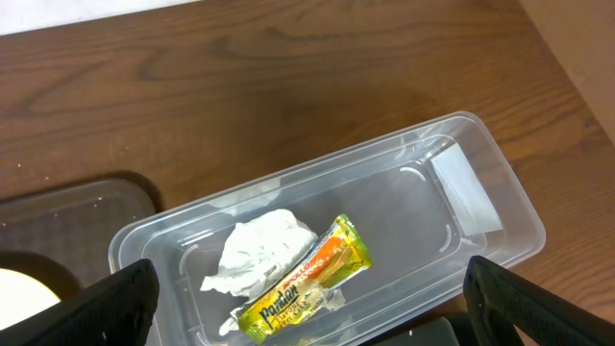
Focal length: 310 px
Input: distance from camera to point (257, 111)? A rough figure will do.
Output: Depth: 37 centimeters.
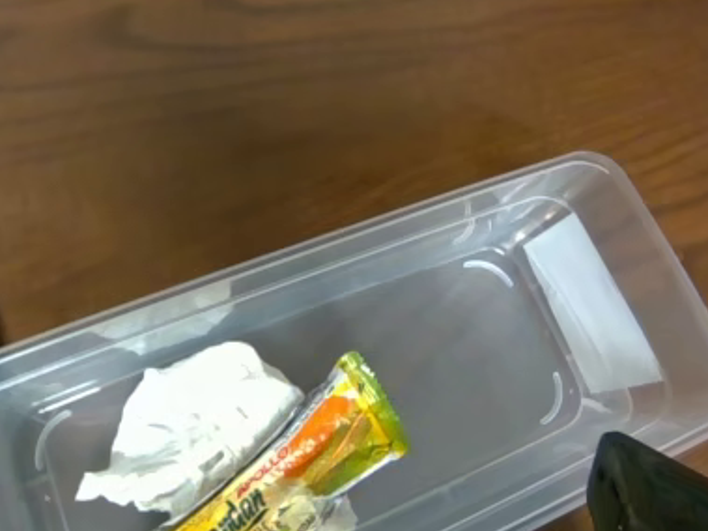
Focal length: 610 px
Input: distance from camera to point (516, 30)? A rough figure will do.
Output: Depth: 44 centimeters.
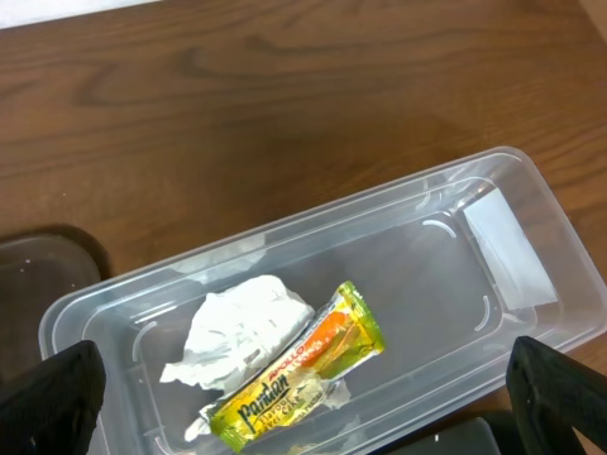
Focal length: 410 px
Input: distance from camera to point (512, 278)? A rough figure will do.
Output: Depth: 32 centimeters.
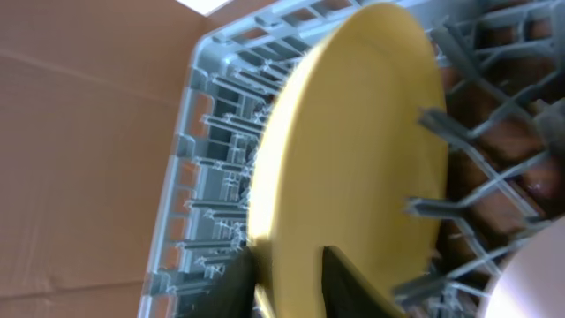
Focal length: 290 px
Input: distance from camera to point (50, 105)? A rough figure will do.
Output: Depth: 45 centimeters.
